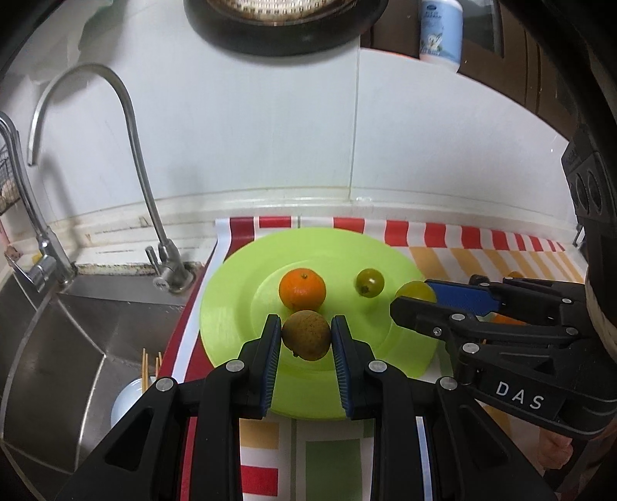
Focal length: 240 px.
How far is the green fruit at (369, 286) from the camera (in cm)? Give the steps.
Physical size ≈ 2.8 cm
Edges: (369, 268), (369, 297)
Size in pixels = 297 - 268 = 29 px
Depth = focal length × physical size / size in pixels = 240 × 2.8 / 29 = 23.2 cm
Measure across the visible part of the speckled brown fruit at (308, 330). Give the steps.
Physical size ≈ 2.4 cm
Edges: (299, 356), (315, 312)
Size in pixels = √((315 - 299)² + (356 - 312)²) = 47 px
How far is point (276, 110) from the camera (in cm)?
22.8
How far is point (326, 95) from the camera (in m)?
0.22
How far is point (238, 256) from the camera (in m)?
0.25
